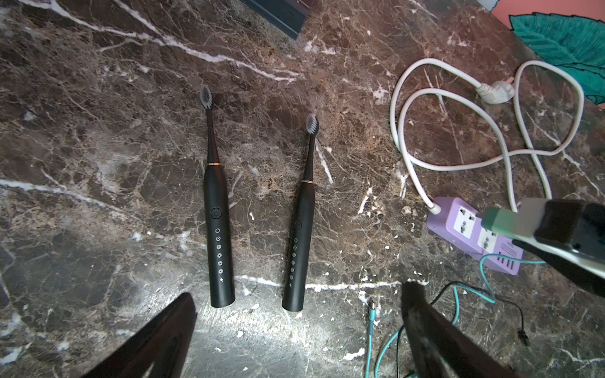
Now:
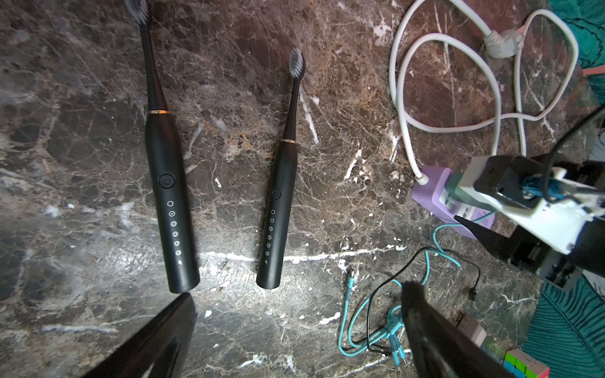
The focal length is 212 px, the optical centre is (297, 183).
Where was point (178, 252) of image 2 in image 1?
[220, 271]
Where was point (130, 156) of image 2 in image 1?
[191, 196]
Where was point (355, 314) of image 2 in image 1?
[381, 352]
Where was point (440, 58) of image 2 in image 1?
[436, 109]
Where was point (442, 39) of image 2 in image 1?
[435, 92]
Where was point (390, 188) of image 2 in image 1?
[404, 222]
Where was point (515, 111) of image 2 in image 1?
[526, 147]
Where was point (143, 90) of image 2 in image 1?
[203, 149]
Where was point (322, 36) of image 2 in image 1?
[331, 103]
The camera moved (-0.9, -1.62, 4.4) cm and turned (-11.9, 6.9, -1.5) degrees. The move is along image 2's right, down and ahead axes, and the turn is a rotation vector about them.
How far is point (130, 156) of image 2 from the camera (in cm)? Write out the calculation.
Match in image 1: (191, 196)
Lens distortion: small
With the camera's turn undone = (191, 196) rotated by (11.9, -6.9, 1.5) degrees = (156, 148)
Parallax in x = 156 − 130 = 26 px
Pixels from centre = 156 − 297 = -141 px
Depth = (focal length × move right − pixels from centre × move ahead) / parallax = (212 × (-0.9) − (-141) × 4.4) / 26 = (-190.8 − (-620.4)) / 26 = 429.6 / 26 = 16.5 cm
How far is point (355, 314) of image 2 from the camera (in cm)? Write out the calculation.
Match in image 1: (381, 352)
Lens distortion: small, but non-square pixels can throw off triangulation
Depth ≈ 28.7 cm
